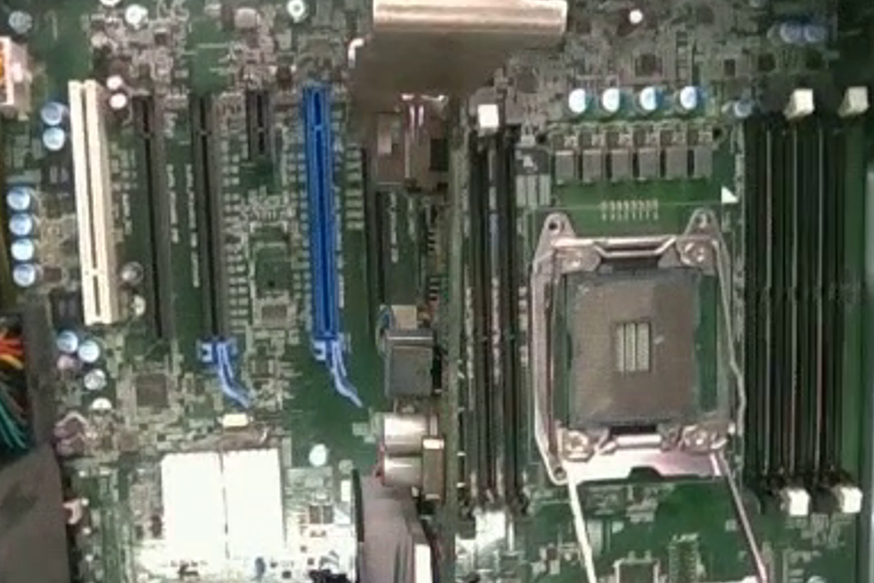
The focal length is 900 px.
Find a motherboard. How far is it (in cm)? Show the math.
Position in the image: (233, 253)
Opposite edges: (35, 365), (857, 277)
Size in pixels = sqrt((857 - 35)^2 + (365 - 277)^2) = 827 px
True size ≈ 30.9 cm
Depth = focal length * true size / size in pixels = 900 * 30.9 / 827 = 33.6 cm
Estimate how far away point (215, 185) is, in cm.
32.2
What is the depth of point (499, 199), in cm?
33.0
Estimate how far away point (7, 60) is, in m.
0.301
